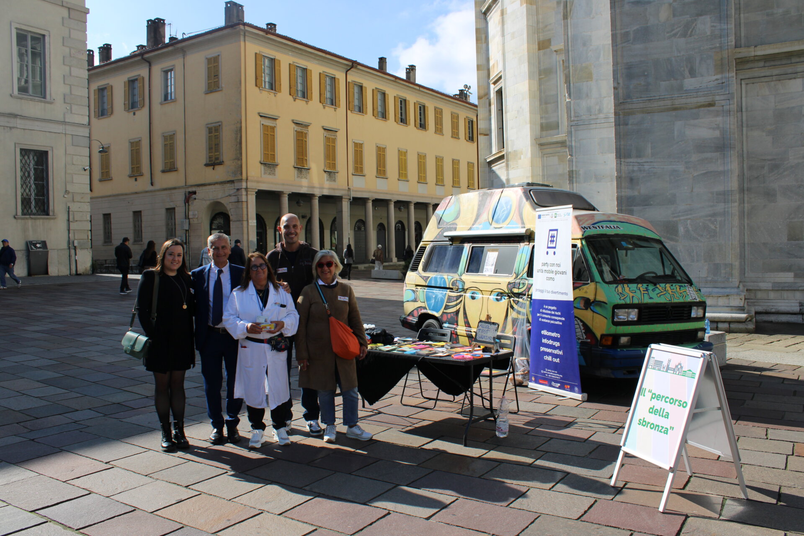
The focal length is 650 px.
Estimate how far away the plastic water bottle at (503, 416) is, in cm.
565.6
